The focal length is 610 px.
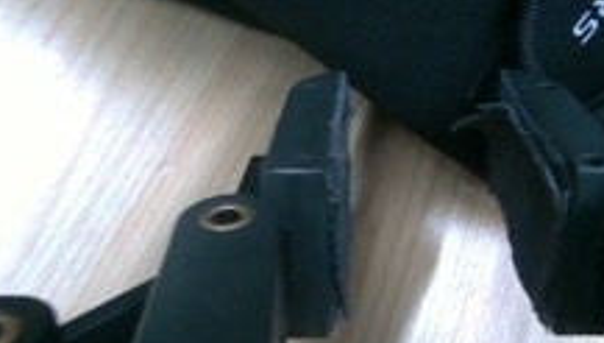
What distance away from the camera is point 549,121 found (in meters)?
0.08

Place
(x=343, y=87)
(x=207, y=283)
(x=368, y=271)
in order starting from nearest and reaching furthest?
1. (x=207, y=283)
2. (x=343, y=87)
3. (x=368, y=271)

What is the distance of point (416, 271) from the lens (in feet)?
0.40

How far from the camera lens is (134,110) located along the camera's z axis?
0.12 meters

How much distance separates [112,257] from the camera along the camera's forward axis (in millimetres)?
115

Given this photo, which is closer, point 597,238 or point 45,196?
point 597,238

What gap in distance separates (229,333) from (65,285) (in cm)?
6.6

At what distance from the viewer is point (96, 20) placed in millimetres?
128

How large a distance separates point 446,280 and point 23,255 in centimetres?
7.9

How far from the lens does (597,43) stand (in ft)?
0.34

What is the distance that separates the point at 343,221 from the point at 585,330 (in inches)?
1.42

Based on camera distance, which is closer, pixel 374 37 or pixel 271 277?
pixel 271 277

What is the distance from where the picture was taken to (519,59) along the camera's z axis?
9.9 centimetres

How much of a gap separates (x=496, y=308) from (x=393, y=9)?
0.06 metres

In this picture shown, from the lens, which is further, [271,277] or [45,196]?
[45,196]

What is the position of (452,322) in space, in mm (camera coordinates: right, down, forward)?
(30, 30, 121)

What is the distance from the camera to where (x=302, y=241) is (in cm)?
7.7

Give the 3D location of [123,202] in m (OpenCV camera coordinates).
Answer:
(-0.033, 0.006, 0.118)

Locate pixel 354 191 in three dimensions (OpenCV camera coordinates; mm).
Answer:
(11, 4, 126)

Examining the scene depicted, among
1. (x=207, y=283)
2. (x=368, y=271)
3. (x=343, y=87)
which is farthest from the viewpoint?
(x=368, y=271)

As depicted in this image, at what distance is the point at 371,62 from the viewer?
0.337 ft
